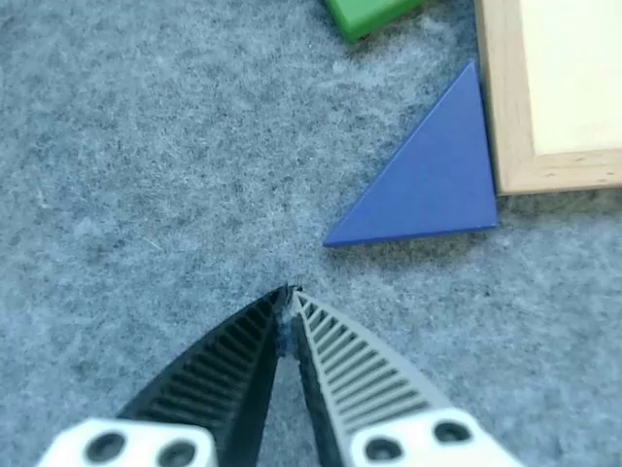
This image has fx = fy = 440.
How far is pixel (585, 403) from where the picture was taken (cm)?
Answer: Roughly 11.8 cm
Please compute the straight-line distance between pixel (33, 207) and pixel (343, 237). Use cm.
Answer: Roughly 10.4 cm
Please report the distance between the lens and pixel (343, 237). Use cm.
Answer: Roughly 12.2 cm
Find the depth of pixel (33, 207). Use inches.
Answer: Roughly 5.7 in
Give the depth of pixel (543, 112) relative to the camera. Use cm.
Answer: Roughly 12.2 cm
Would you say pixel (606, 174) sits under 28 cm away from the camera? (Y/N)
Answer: Y
